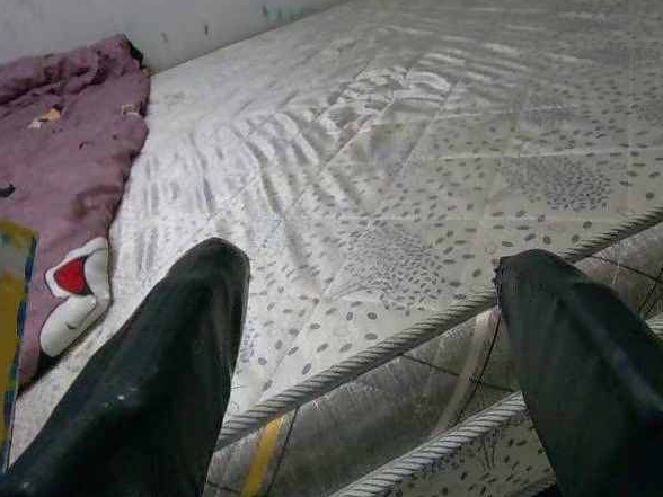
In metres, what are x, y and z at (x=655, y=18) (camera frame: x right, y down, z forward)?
(0.419, -0.297, 0.582)

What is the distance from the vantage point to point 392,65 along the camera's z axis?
737 mm

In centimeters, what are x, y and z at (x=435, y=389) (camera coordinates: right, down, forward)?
(6.4, 8.7, 28.2)

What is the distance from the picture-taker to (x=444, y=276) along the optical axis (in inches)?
12.52

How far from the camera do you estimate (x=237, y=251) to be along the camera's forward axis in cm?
9.7

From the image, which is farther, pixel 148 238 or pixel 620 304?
pixel 148 238

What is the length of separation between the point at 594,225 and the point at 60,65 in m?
1.334

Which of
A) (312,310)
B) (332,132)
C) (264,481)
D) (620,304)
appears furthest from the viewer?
(332,132)

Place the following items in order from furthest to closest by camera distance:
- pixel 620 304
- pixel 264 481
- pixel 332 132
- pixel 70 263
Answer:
pixel 332 132
pixel 70 263
pixel 264 481
pixel 620 304

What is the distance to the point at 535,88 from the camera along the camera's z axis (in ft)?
1.693

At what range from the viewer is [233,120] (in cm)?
75.2

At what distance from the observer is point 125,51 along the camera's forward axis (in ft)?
3.954

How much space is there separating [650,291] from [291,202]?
0.315m

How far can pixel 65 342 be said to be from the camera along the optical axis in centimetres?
38.1

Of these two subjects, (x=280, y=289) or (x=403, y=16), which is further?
(x=403, y=16)

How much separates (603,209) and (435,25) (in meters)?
0.683

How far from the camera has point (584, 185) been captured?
1.151ft

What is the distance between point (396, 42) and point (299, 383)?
743mm

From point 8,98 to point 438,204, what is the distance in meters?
1.274

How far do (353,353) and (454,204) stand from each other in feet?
0.540

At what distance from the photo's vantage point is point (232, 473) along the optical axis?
26.4cm

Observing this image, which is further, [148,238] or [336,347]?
[148,238]

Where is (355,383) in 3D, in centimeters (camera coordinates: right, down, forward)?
(1.5, 8.2, 27.8)
